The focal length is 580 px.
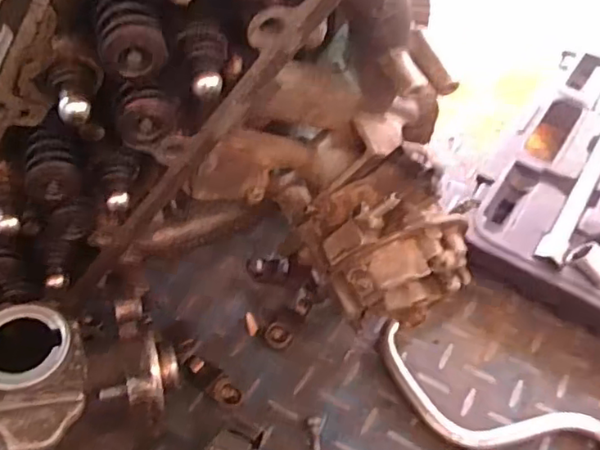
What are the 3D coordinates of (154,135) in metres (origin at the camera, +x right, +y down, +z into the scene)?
(-0.074, -0.045, 0.283)

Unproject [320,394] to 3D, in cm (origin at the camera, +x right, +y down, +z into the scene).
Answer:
(1.3, 12.8, 44.4)

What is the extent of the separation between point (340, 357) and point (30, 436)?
0.784 feet

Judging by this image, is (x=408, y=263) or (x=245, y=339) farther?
(x=245, y=339)

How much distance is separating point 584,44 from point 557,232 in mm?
482

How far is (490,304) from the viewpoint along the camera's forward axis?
0.522 meters

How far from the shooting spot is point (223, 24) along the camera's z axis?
27.4 centimetres

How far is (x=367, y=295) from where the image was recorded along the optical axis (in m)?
0.405

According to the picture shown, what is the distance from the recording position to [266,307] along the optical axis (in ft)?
1.590

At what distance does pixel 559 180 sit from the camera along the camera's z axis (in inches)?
22.64

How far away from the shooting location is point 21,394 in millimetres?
313

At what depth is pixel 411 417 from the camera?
44.0 centimetres

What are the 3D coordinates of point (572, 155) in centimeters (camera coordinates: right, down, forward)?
(26.1, -6.9, 60.1)

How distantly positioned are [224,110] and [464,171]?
37.7 centimetres

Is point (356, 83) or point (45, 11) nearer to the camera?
point (45, 11)

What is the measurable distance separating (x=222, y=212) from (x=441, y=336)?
0.208 metres

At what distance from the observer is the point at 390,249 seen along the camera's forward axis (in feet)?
1.303

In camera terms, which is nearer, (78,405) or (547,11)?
(78,405)

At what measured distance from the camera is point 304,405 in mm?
436

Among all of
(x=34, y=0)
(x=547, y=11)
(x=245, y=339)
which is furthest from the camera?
(x=547, y=11)

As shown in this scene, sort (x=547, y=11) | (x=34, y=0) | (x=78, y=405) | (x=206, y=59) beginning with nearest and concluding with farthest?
(x=34, y=0) < (x=206, y=59) < (x=78, y=405) < (x=547, y=11)

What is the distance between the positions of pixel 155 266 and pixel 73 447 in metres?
0.171

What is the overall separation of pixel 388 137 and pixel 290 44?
16.3cm
